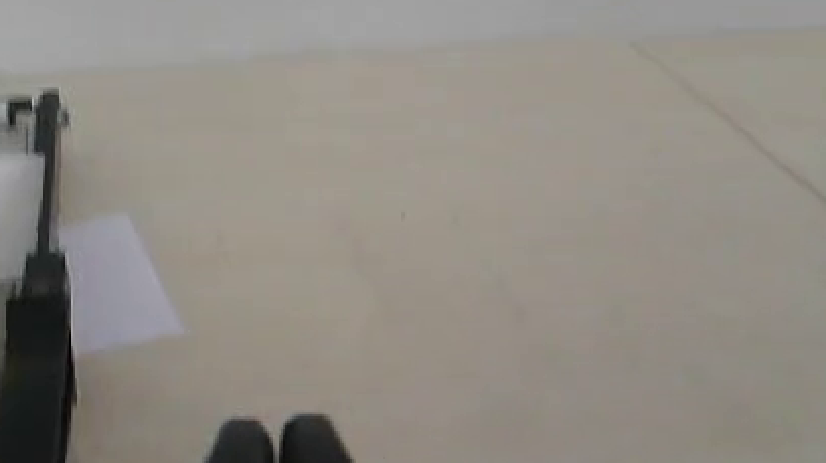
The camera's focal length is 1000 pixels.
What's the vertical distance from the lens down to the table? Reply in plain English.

The camera is 270 mm above the table.

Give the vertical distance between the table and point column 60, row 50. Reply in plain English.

Measured up from the table, point column 60, row 50 is at 16 mm.

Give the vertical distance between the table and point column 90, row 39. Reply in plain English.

Relative to the table, the height of point column 90, row 39 is 22 mm.

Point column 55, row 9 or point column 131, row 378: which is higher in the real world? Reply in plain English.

Of point column 55, row 9 and point column 131, row 378, point column 55, row 9 is higher.

